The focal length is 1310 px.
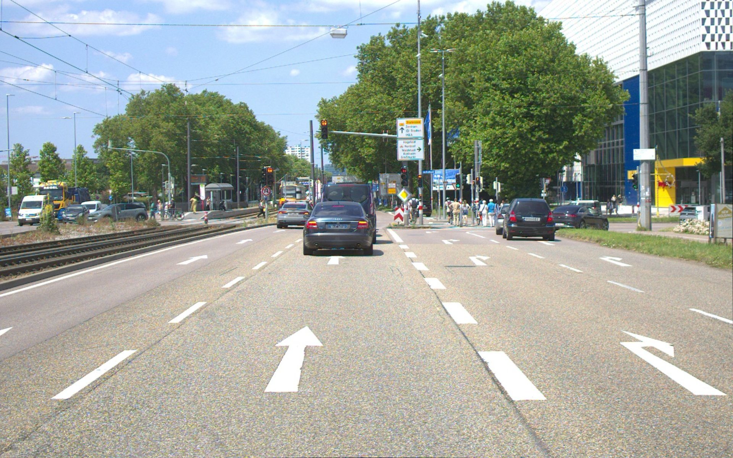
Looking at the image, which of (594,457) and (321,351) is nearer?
(594,457)

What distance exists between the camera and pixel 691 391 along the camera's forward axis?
10.3 m

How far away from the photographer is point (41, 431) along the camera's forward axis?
27.7 ft

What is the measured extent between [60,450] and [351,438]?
5.82 ft

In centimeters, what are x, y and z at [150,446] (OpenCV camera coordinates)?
(-130, 134, 795)

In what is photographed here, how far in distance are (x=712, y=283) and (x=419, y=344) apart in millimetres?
11560

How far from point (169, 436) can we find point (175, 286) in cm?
1381

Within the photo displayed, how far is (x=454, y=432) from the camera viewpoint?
8437mm

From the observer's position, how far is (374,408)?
932cm

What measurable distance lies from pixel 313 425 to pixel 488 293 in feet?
39.9

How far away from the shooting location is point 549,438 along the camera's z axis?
819 cm

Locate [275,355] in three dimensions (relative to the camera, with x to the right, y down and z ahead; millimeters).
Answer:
(-848, 1249, 12569)

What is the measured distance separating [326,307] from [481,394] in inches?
306

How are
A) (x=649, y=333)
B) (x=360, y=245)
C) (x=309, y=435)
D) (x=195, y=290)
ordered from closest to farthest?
(x=309, y=435)
(x=649, y=333)
(x=195, y=290)
(x=360, y=245)

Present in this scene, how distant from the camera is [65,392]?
33.3 feet

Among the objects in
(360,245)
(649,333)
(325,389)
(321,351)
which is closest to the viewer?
(325,389)

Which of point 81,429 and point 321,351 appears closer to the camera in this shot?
point 81,429

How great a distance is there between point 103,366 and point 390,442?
4380 mm

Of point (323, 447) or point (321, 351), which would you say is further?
point (321, 351)

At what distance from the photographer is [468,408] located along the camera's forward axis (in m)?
9.32

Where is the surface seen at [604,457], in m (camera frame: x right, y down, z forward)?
(1.39, 1.34, 7.58)

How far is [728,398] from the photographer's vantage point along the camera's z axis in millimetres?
9890

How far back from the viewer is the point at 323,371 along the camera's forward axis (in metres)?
11.3
